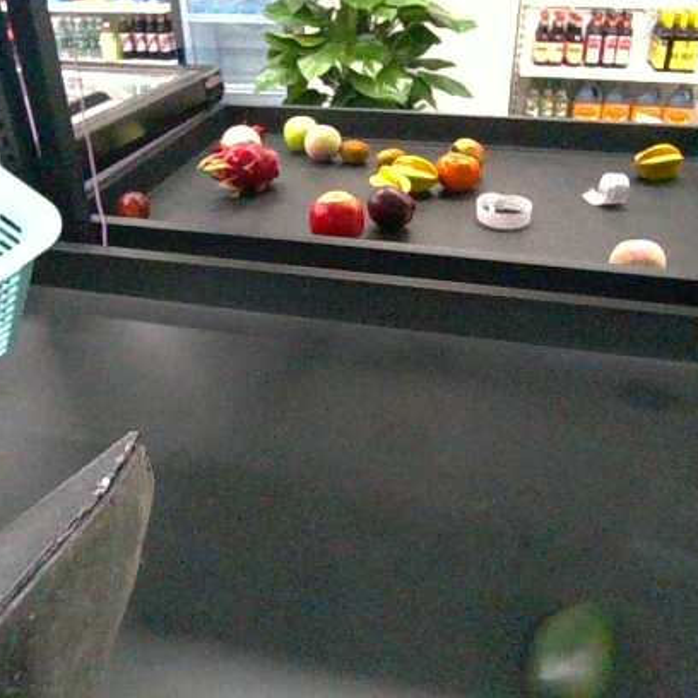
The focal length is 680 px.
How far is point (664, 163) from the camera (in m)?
1.34
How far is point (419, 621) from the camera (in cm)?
55.2
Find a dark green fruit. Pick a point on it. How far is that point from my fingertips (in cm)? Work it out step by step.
Where the fingertips would meet: at (409, 449), depth ≈ 10.0 cm
Dark green fruit: at (573, 649), depth ≈ 48.0 cm
Ahead = object depth − fingertip depth = 48.0 − 10.0 = 38.0 cm
Right of the fingertips ≈ 14.7 cm
Down from the fingertips ≈ 22.9 cm
Straight-line distance = √(ahead² + right² + down²) = √(38.0² + 14.7² + 22.9²) = 46.7 cm
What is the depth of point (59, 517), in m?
0.08
